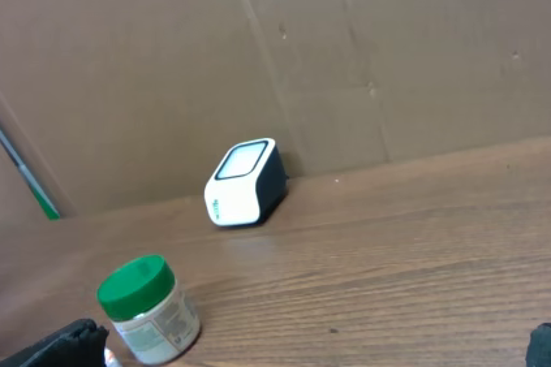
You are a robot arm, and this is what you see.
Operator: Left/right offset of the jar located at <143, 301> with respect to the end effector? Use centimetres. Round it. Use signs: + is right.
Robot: -16
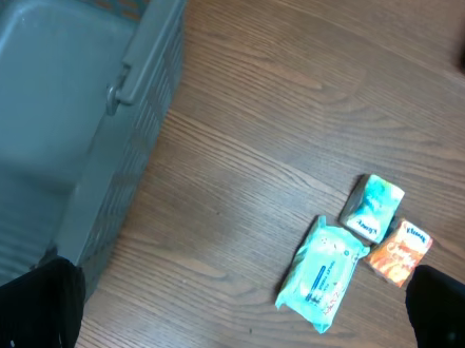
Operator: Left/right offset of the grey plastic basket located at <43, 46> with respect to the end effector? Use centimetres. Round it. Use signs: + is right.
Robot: -25
